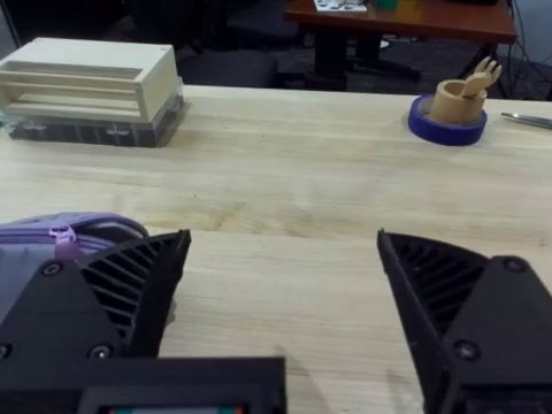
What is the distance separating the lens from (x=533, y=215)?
43.1cm

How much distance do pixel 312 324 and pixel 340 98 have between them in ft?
1.290

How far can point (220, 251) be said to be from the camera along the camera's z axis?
391mm

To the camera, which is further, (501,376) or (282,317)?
(282,317)

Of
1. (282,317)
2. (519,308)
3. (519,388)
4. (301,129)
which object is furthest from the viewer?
(301,129)

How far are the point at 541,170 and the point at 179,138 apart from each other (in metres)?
0.438

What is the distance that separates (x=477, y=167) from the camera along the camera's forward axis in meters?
0.493

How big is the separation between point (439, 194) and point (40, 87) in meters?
0.479

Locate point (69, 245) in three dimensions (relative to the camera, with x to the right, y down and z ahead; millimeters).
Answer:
(-131, 24, 269)

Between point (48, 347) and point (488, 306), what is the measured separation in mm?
120

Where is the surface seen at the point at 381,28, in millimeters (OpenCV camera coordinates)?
(319, -545, 1267)

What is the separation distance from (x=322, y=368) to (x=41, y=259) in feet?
0.672

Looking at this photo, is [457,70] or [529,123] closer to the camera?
[529,123]

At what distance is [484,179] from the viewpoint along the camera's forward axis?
0.474 m

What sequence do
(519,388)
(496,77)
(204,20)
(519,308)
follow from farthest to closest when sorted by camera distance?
(204,20), (496,77), (519,308), (519,388)

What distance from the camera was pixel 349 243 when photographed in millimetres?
400

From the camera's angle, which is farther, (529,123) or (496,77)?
(529,123)

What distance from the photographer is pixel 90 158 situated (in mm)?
502

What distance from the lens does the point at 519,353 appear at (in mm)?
105

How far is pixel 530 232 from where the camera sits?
412 millimetres

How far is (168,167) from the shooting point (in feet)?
1.605

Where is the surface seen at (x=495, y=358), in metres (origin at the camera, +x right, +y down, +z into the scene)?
(0.054, 0.037, 0.103)

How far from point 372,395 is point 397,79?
2.726m
